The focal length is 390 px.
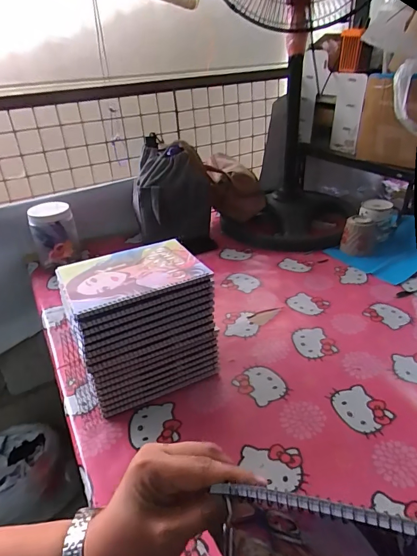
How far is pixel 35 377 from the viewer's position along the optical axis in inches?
46.01

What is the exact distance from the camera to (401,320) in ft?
2.413

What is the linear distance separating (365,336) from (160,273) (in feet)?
1.296

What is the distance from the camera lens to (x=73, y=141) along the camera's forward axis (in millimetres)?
1017

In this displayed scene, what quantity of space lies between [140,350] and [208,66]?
1.726 metres

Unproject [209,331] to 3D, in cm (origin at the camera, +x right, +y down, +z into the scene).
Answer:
(0.1, 8.2, 59.8)

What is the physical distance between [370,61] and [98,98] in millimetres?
760

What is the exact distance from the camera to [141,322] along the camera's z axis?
1.769 ft

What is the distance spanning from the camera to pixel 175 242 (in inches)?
25.97

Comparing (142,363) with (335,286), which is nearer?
(142,363)

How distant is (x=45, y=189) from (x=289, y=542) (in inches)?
39.36

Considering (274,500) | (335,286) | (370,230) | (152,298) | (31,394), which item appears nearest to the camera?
(274,500)

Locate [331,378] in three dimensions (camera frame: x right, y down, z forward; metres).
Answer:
(0.197, 0.161, 0.625)

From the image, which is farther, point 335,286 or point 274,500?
point 335,286

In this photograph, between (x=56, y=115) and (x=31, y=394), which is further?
(x=31, y=394)

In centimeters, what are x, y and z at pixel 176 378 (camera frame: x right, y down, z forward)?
(-5.0, 15.7, 61.0)

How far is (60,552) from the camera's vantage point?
27.3cm

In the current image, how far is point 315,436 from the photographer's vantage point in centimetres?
53.3

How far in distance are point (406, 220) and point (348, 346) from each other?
0.499 metres

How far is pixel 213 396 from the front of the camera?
606mm

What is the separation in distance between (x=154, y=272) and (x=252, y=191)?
1.972ft

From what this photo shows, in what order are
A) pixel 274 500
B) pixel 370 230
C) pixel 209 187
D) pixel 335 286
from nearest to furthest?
pixel 274 500
pixel 335 286
pixel 370 230
pixel 209 187

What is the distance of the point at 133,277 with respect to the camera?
0.570m
